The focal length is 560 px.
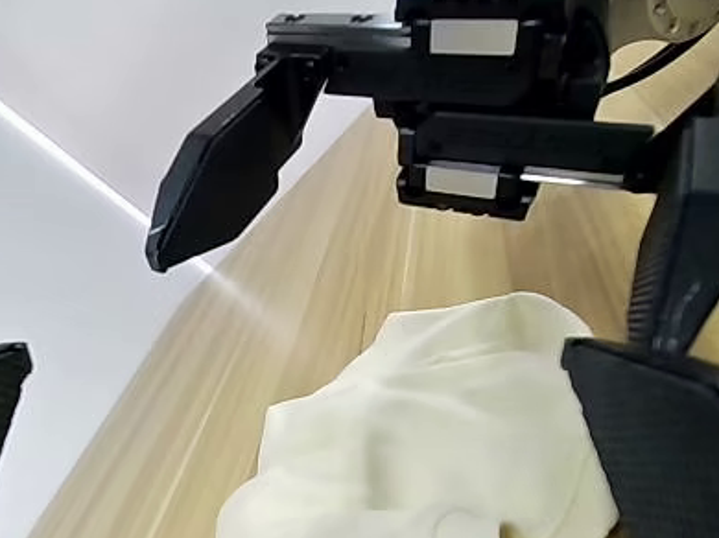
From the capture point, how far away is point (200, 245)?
0.493 feet

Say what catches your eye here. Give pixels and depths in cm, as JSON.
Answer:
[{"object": "shirt", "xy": [417, 531], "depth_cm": 20.4}]

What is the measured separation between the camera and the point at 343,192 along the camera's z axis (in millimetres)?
647

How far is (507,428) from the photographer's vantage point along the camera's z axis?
8.61 inches

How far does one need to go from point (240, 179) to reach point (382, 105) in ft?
0.172

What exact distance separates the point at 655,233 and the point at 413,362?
0.167 metres

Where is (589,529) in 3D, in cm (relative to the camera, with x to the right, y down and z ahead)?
(6.6, 7.7, 17.4)

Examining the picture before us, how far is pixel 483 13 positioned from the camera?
148mm

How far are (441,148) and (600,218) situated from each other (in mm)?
134

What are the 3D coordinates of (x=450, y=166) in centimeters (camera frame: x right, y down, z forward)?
(2.7, -3.1, 17.7)

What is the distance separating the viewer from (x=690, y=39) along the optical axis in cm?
24.0

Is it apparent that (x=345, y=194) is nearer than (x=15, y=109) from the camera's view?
Yes

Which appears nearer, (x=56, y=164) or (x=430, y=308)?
(x=430, y=308)

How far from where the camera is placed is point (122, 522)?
0.461 meters

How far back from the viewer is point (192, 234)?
0.482 feet

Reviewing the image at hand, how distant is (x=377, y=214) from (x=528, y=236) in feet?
0.716

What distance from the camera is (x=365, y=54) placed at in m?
0.166

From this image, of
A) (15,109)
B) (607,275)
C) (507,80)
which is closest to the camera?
(507,80)
